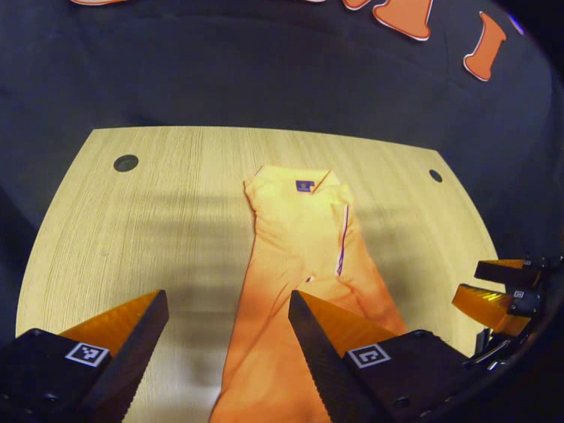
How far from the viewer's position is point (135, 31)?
0.901 feet

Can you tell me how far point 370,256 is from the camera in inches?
16.31

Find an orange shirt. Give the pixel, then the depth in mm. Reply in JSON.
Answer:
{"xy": [306, 244], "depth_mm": 425}

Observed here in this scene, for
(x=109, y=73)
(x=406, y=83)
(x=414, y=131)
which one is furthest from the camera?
(x=414, y=131)

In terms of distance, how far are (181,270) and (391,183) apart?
0.519m

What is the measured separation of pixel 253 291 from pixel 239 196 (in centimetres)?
20.5

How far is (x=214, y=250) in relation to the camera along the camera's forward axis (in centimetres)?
37.2

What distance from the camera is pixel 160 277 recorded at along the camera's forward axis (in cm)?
31.9

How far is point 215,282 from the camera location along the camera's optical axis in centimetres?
33.9

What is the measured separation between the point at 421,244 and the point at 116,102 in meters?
0.792

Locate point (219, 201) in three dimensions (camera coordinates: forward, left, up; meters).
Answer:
(0.433, 0.116, 0.021)

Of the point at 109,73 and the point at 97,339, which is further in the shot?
the point at 109,73

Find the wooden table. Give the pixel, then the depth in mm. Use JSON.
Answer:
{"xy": [154, 222], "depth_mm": 375}

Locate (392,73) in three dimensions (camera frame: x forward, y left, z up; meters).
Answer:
(0.435, -0.287, 0.352)

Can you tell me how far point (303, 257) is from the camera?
40.5cm

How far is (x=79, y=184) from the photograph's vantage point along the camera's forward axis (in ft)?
1.236

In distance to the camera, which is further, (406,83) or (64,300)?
(406,83)

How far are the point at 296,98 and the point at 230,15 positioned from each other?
0.276 metres

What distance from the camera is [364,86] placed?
1.604ft
